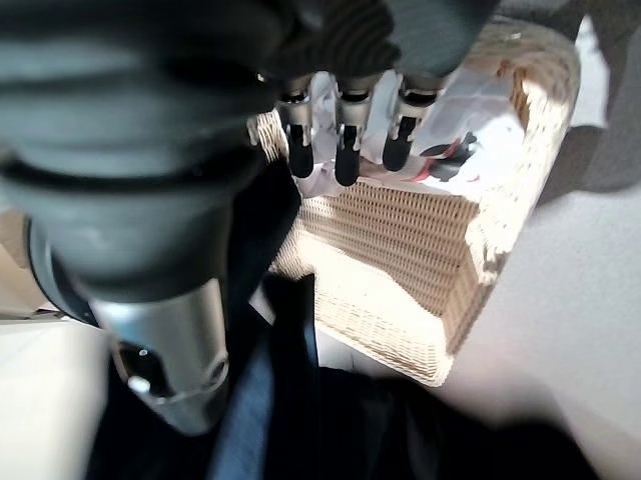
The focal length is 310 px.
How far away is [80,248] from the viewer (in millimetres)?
60

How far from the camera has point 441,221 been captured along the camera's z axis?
12.72 inches

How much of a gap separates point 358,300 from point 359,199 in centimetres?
15.3

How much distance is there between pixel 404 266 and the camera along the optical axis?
38.5 cm

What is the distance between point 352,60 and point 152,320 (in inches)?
3.09

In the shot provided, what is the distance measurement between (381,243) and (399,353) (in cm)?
16.1

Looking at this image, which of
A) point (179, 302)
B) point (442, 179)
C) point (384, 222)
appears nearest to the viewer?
point (179, 302)

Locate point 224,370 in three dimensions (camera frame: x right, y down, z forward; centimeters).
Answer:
(-2.5, 3.5, 9.7)

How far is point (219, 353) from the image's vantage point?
0.093 m

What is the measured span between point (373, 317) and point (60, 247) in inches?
16.56

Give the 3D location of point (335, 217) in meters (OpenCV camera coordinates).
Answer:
(0.038, -0.049, 0.409)

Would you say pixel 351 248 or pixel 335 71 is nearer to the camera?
pixel 335 71

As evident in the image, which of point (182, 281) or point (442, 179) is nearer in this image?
point (182, 281)

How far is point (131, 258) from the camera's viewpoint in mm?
63

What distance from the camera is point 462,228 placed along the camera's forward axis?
30.9cm

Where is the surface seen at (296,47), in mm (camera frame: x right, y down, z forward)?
(-2, -47, 71)

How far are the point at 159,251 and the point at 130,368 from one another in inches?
1.45

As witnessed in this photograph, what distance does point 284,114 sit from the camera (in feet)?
0.481

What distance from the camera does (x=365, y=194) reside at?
36.1 cm

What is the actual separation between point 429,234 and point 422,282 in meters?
0.067

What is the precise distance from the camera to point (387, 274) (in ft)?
1.329

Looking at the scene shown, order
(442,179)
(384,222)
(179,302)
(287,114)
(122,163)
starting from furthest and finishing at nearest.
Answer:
(384,222) → (442,179) → (287,114) → (179,302) → (122,163)

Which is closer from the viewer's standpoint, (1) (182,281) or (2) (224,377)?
(1) (182,281)
